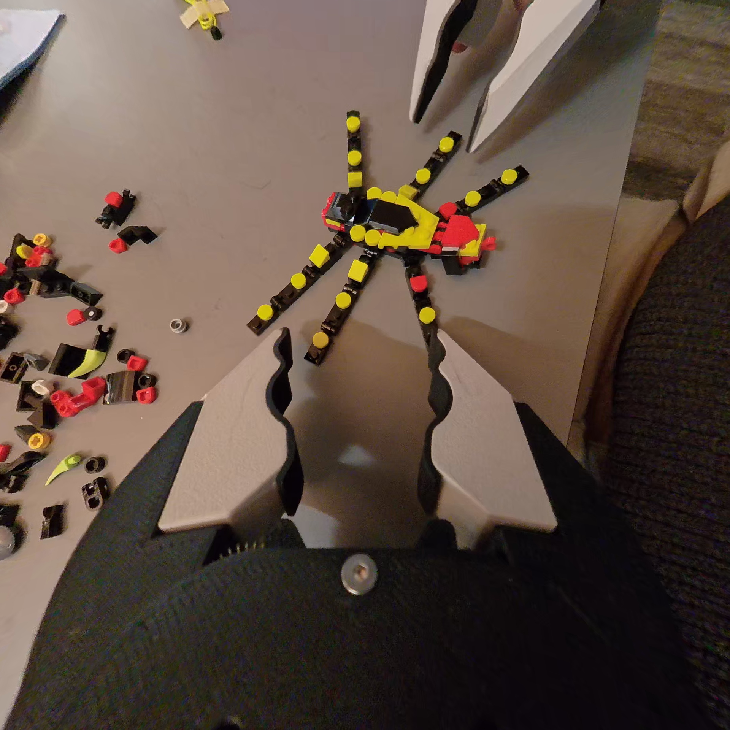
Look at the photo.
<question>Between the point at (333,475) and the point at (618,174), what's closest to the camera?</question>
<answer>point at (333,475)</answer>
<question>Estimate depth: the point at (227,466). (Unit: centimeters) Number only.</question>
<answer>7.2</answer>
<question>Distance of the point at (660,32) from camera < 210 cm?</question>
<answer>yes</answer>
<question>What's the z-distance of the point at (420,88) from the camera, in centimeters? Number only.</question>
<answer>16.2</answer>
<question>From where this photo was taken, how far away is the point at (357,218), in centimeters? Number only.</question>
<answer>15.7</answer>
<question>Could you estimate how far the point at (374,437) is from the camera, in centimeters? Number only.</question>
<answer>14.8</answer>
